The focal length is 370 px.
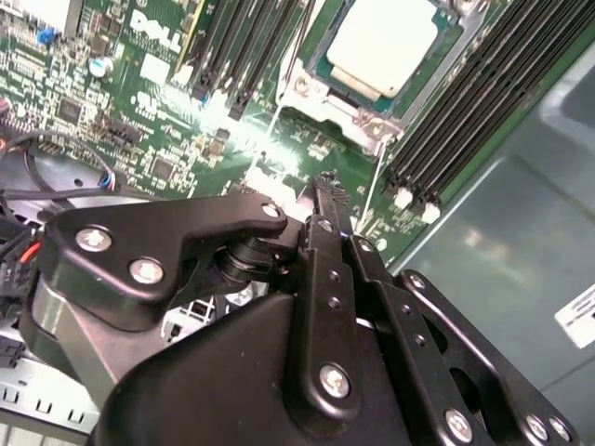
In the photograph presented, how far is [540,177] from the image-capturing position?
175 mm

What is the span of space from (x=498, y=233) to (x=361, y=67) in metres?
0.108

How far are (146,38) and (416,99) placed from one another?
0.144 meters

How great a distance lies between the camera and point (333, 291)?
9.1 centimetres

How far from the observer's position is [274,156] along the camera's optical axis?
0.712ft

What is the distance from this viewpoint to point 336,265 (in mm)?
103

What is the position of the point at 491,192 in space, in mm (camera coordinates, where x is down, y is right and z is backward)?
(-15, 107, -201)

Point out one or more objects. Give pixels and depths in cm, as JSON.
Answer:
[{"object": "cpu", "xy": [380, 42], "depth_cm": 17.5}]

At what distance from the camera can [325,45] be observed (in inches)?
7.13

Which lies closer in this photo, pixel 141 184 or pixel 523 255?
pixel 523 255

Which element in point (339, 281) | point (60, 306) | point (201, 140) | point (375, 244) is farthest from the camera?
point (375, 244)

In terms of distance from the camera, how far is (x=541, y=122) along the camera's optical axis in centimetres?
19.0

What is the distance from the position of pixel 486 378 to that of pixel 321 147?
148mm

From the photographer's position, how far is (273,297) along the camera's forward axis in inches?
3.52

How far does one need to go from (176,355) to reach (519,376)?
0.294 feet

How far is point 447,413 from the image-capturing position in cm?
6.8

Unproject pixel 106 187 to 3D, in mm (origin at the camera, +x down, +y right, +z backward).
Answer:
(-19, -110, -212)

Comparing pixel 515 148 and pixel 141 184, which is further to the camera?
pixel 141 184
